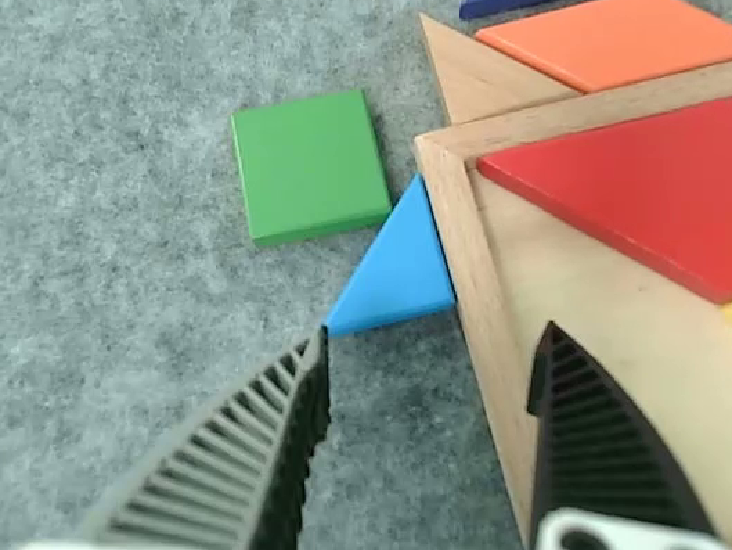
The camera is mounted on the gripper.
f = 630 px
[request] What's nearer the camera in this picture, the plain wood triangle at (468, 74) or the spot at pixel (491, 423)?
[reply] Going with the spot at pixel (491, 423).
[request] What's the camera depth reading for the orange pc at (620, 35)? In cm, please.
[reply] Depth: 15.2 centimeters.
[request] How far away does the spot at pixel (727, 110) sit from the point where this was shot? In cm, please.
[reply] Looks like 14.2 centimeters.
